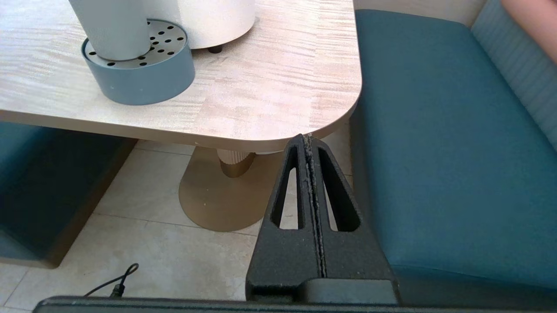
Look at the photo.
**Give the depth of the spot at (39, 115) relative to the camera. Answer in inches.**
The depth is 12.9 inches.

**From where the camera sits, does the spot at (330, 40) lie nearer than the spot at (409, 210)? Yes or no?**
yes

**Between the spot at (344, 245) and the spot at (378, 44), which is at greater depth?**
Looks like the spot at (378, 44).

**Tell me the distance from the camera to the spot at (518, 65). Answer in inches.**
It's 34.9 inches away.

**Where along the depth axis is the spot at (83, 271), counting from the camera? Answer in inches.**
The spot at (83, 271) sits about 34.9 inches away.

